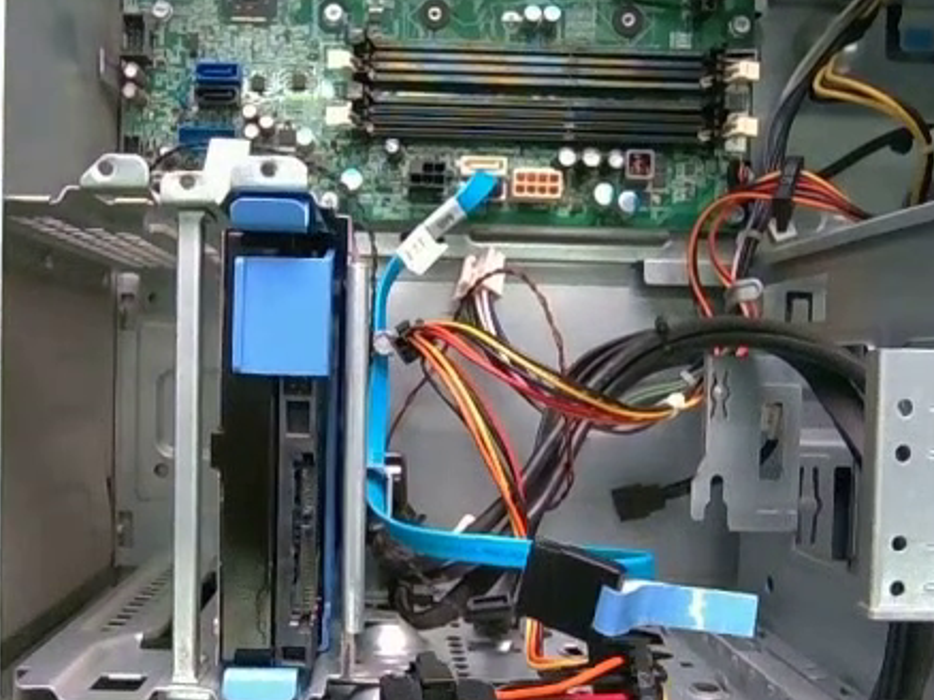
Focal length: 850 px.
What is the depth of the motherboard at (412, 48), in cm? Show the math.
True span ≈ 24.2 cm
Opposite edges: (122, 48), (751, 48)
Span in pixels = 751 - 122 = 629 px
Depth = focal length · true span / span in pixels = 850 · 24.2 / 629 = 32.7 cm
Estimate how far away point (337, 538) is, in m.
0.20
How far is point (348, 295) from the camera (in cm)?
19.9
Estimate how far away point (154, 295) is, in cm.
34.1
